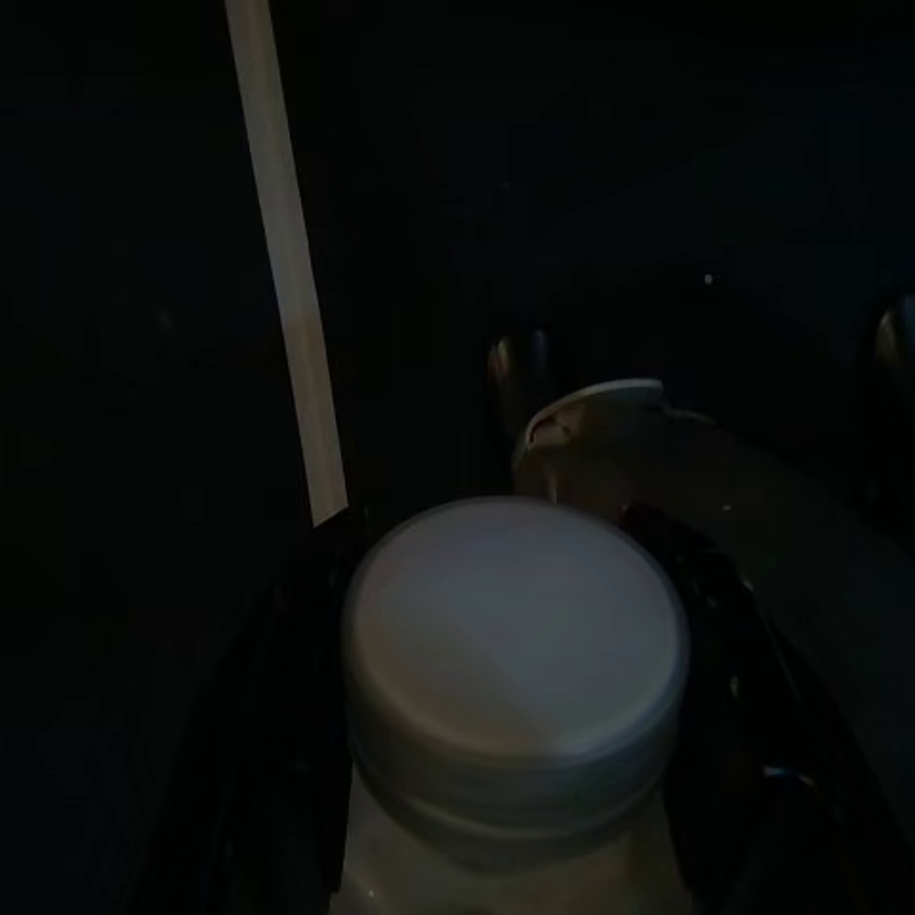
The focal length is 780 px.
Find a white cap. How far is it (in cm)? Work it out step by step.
Pixel: (513, 637)
Opposite edges: (345, 667), (685, 667)
Span in pixels = 685 - 345 = 340 px
True span ≈ 3.2 cm
Distance = focal length * true span / span in pixels = 780 * 3.2 / 340 = 7.3 cm
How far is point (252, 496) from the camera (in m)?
0.604
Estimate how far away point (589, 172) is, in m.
0.577
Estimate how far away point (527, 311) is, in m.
0.589
